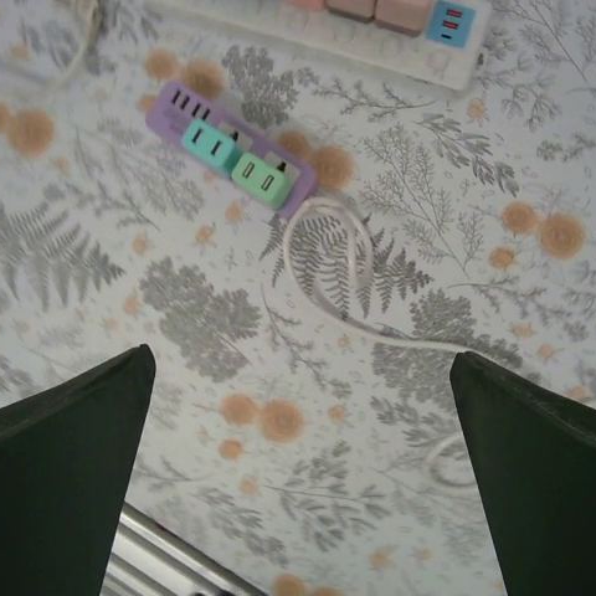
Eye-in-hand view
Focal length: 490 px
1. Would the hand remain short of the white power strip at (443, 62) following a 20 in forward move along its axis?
nope
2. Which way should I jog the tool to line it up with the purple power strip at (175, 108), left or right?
Easy: left.
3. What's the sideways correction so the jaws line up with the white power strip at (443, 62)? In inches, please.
4.6 in to the right, more or less.
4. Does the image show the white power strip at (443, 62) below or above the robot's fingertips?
In the image, the white power strip at (443, 62) is above the robot's fingertips.
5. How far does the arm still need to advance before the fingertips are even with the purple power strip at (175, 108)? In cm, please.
31.9 cm ahead.
